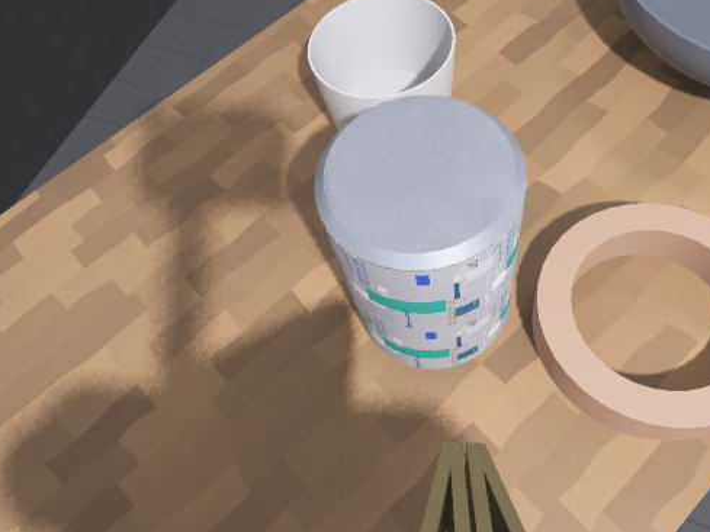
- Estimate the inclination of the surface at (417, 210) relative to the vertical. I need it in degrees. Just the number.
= 90
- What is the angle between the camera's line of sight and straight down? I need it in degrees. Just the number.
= 29
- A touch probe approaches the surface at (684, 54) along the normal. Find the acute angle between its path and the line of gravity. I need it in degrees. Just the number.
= 81
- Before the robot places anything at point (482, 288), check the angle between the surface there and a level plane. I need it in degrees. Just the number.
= 90
